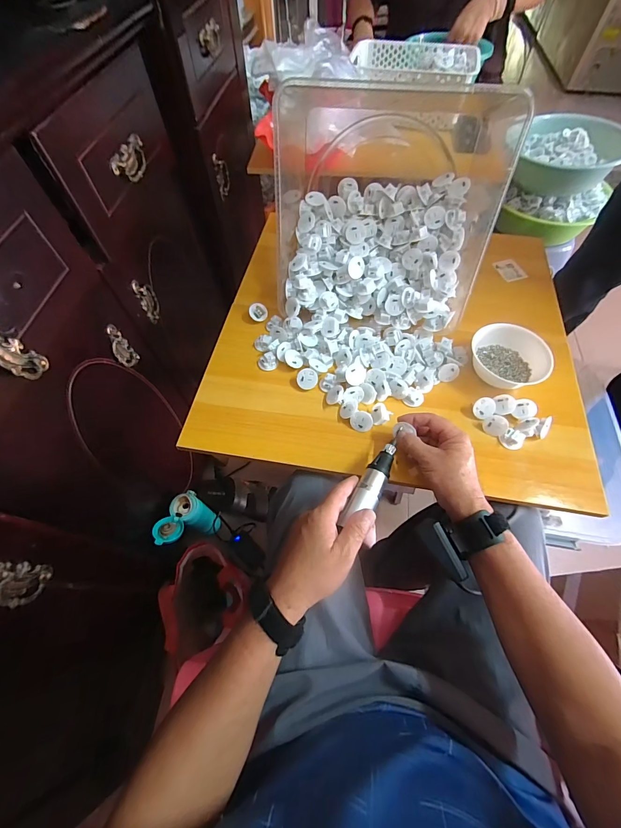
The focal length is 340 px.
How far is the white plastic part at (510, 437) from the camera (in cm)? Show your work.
Edge pixels: (503, 434), (522, 446)
True span ~ 3.4 cm
Span in the image = sqrt((522 - 503)**2 + (446 - 434)**2) = 22 px
Distance from the camera = focal length * true span / span in the image = 340 * 3.4 / 22 = 52.5 cm
